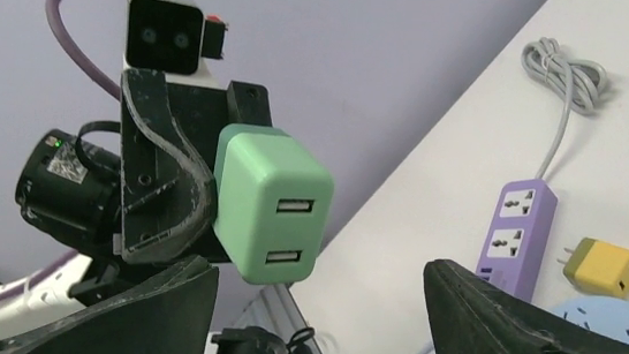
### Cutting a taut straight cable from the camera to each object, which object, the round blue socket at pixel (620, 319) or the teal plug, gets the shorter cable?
the teal plug

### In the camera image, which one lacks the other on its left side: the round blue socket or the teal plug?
the teal plug

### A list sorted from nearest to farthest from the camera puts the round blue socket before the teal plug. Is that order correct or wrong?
wrong

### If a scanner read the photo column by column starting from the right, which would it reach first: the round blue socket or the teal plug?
the round blue socket

